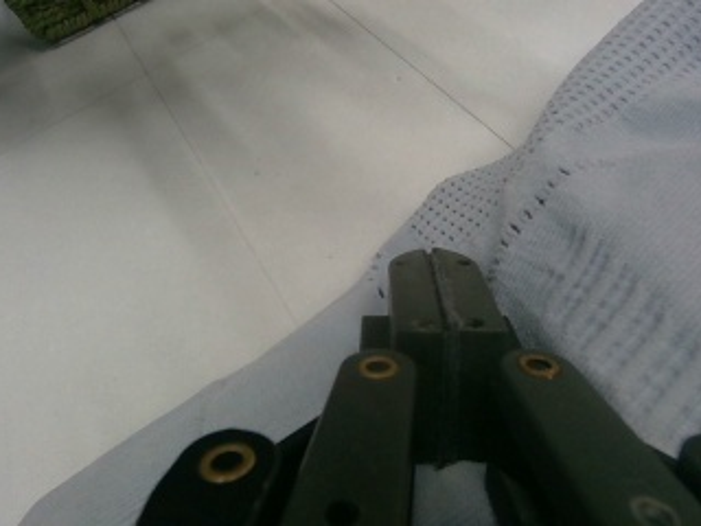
distance camera the garment at <688, 220>
113 millimeters
Depth of the surface at <377, 452> from the viewer?
54 millimeters
Tell me: the surface at <671, 139> or the surface at <86, 51>, which is nearer the camera?
the surface at <671, 139>
Is the surface at <347, 189> less than 70 millimeters from the camera? Reply YES or NO.
NO
Checking: how far is the surface at <686, 207> from the garment at <688, 220>?
6 millimeters
